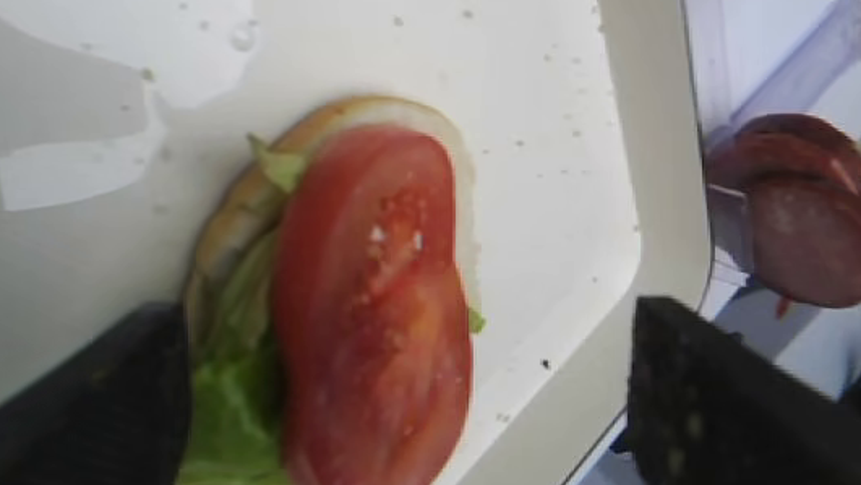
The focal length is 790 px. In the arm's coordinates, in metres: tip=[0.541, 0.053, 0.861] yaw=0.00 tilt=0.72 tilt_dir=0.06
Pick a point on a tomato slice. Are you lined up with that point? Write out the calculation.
Tomato slice: at (365, 294)
Where the gripper would land if lowered vertically: (186, 219)
Offset right in the picture ≈ 0.024 m
Offset up in the picture ≈ -0.015 m
Picture right, in the arm's axes = (cos(yaw), sin(yaw)) = (cos(0.00), sin(0.00)) = (1.000, 0.000)
Picture up, in the arm's axes = (-sin(yaw), cos(yaw)) = (0.000, 1.000)
Move = offset right × picture right + offset up × picture up = 0.024 × (1.000, 0.000) + (-0.015) × (0.000, 1.000) = (0.024, -0.015) m
New position = tip + move = (0.541, 0.053) + (0.024, -0.015) = (0.565, 0.038) m
Length of the move = √(0.024² + (-0.015)²) = 0.028 m
Lined up (within 0.02 m)? 0.028 ≥ 0.02, so no
